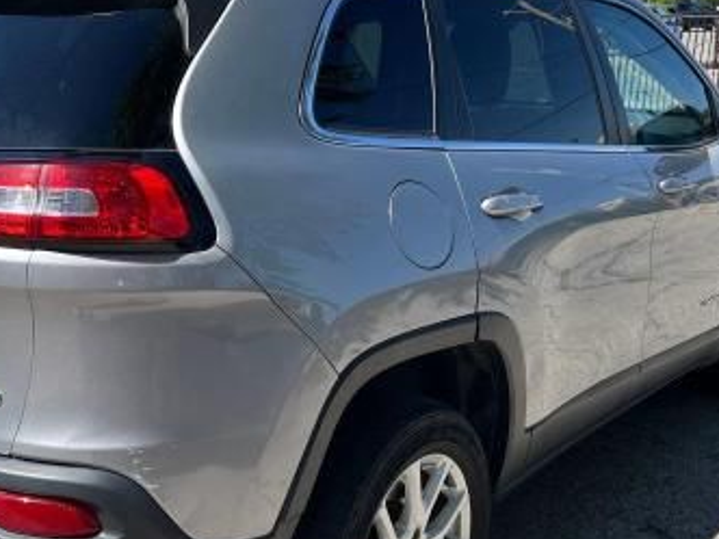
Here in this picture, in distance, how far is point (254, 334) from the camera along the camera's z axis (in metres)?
2.02

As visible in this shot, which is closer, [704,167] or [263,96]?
[263,96]

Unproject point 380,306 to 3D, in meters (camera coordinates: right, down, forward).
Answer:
(0.04, 0.08, 2.31)

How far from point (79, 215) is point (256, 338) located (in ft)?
1.33

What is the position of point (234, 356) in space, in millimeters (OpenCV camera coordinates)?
(-229, 159, 1991)

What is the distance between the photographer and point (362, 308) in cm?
226

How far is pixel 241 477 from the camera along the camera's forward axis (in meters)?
2.05

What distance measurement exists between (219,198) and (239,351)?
29 cm

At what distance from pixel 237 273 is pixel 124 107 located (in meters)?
0.37

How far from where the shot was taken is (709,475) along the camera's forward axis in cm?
427

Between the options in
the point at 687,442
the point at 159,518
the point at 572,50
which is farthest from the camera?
the point at 687,442

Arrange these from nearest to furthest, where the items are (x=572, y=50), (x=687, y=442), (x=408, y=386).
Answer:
(x=408, y=386)
(x=572, y=50)
(x=687, y=442)

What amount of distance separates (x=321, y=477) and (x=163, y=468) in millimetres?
499

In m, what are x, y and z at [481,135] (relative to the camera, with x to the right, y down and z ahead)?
(0.31, -0.34, 2.85)

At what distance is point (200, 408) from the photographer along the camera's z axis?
1953 mm

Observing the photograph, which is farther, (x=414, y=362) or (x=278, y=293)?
(x=414, y=362)

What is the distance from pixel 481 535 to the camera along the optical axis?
288cm

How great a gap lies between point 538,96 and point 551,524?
1.49m

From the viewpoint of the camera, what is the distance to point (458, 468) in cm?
271

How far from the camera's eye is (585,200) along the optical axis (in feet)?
10.4

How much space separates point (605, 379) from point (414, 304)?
127cm

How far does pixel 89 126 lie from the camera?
195cm

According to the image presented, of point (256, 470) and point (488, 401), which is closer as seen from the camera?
point (256, 470)
